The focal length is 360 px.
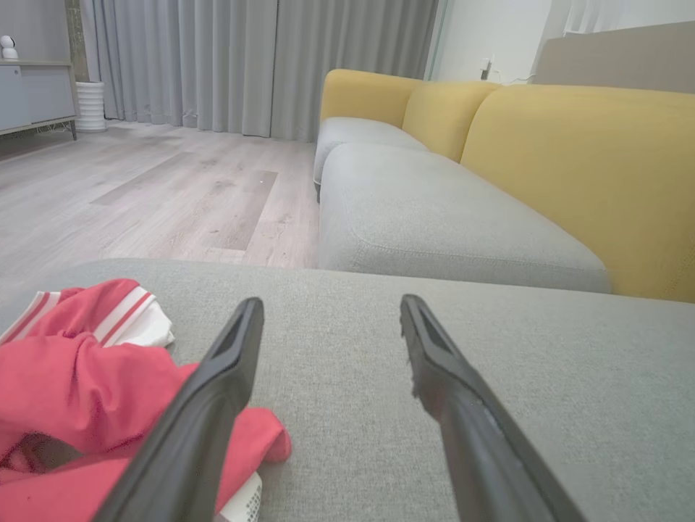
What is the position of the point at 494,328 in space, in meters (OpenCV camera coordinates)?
(0.151, 0.070, 0.367)

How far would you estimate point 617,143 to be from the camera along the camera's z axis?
2.664 feet

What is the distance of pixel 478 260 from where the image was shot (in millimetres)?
668

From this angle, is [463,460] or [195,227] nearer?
[463,460]

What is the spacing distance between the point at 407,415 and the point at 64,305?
24.9cm

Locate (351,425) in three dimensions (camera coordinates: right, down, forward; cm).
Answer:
(0.3, 11.2, 23.6)

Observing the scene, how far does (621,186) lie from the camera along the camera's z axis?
2.566 feet

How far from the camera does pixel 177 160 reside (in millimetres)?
2299

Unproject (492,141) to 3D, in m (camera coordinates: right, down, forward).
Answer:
(0.551, -0.457, 1.388)

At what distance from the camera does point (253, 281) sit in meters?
0.403

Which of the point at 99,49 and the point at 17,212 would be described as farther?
the point at 99,49

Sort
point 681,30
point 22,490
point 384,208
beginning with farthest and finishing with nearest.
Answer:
point 681,30 → point 384,208 → point 22,490

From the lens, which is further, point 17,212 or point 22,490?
point 17,212

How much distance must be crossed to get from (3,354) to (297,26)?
3.786m

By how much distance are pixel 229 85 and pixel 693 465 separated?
12.783 feet

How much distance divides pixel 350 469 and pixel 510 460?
0.588 feet

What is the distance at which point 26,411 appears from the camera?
14.8cm

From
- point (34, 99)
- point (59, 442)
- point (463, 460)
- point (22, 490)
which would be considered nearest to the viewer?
point (463, 460)

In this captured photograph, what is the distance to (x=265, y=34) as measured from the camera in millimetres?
3242

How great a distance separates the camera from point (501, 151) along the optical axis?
1.312 metres

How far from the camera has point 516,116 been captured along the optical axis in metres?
1.249

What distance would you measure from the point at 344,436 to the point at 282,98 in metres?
3.744

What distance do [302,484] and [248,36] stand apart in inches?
151.45
